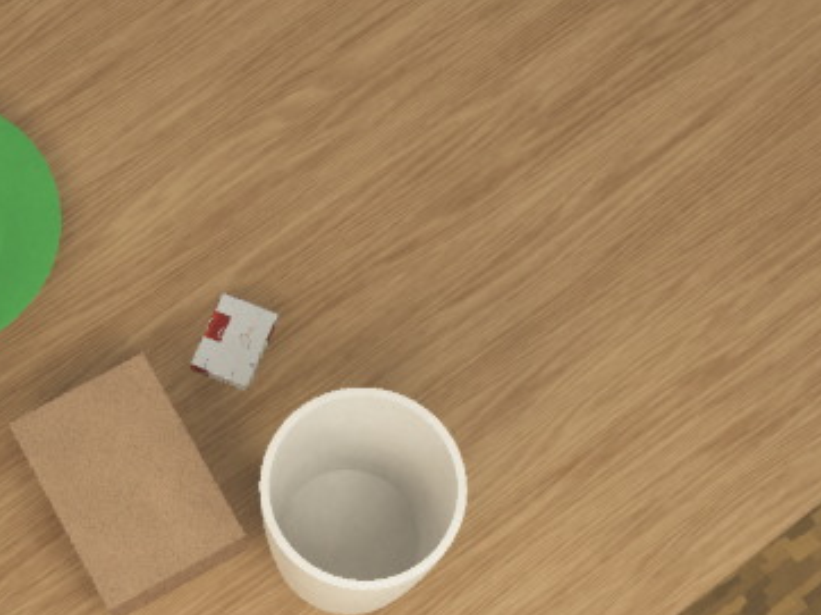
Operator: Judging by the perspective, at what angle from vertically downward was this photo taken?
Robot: Approx. 20°
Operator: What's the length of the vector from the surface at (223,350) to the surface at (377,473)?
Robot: Approx. 5.3 inches
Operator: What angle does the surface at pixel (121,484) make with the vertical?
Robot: Approx. 90°
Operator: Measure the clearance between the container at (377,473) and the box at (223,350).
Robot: Approx. 2.8 inches
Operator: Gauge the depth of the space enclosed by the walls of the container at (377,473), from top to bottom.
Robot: Approx. 6.3 inches
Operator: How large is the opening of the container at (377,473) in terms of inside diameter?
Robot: Approx. 4.3 inches
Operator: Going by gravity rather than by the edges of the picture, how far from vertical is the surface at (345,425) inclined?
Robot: Approx. 2°
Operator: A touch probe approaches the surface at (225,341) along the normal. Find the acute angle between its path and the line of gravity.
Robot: Approx. 0°
